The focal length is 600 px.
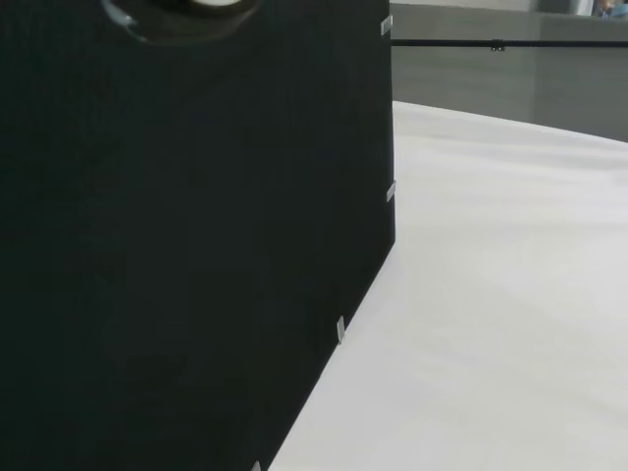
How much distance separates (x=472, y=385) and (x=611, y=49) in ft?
6.857

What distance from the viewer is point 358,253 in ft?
3.031

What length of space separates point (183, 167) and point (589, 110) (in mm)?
2145

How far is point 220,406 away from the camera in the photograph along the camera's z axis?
24.01 inches

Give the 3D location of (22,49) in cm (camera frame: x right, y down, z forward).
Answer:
(-16.4, -10.4, 33.6)

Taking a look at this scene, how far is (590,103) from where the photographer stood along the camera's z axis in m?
2.299

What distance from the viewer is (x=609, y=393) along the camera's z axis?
0.796 metres

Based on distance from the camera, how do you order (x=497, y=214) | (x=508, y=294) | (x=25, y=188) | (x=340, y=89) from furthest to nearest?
(x=497, y=214) > (x=508, y=294) > (x=340, y=89) > (x=25, y=188)

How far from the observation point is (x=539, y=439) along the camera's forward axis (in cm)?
74.8

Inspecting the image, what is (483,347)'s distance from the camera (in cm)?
87.1

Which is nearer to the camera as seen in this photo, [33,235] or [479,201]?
[33,235]

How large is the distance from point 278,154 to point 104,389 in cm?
29.6

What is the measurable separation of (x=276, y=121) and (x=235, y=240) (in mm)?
133

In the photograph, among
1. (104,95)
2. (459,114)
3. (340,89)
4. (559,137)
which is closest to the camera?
(104,95)

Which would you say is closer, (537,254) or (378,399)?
(378,399)

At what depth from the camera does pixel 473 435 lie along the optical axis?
2.487 ft

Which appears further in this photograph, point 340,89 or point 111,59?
point 340,89

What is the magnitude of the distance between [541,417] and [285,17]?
1.895ft

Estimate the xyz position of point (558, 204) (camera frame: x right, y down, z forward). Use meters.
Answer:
(0.459, -0.061, 1.147)

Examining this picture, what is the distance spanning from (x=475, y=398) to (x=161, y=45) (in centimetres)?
60.1

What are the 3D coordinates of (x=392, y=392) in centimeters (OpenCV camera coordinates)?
(10.2, 21.2, 81.9)

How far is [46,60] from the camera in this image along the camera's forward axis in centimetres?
35.3

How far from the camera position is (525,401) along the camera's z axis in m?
0.793
